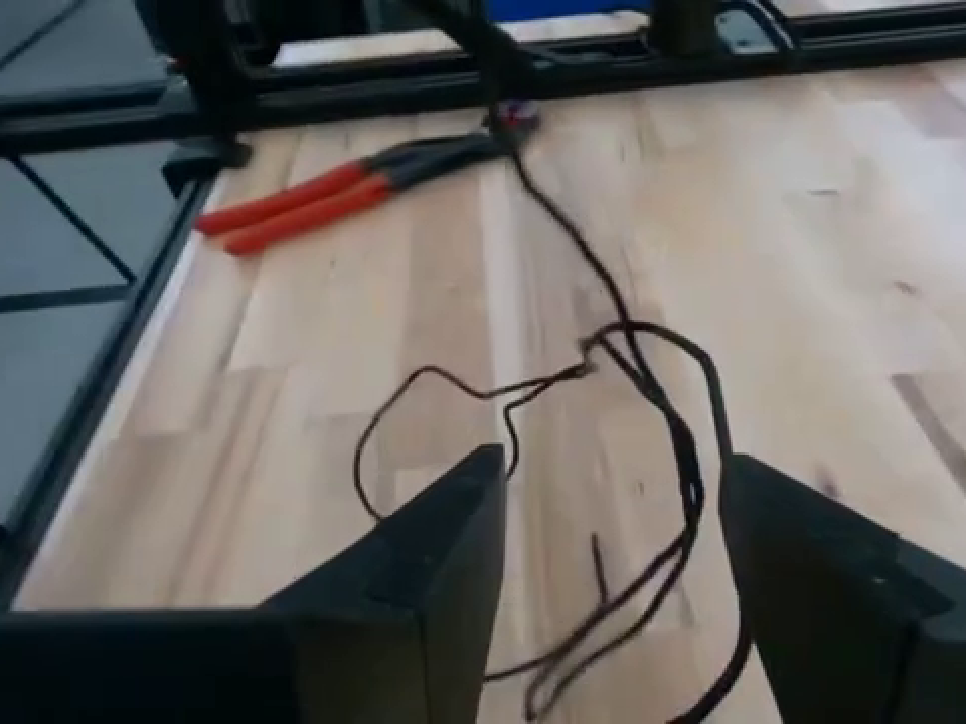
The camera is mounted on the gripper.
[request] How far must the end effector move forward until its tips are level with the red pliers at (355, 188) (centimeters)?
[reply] 33.1
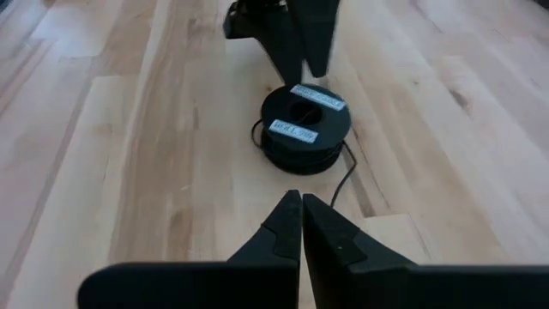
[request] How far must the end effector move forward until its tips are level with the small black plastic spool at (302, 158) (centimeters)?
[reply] 8.8
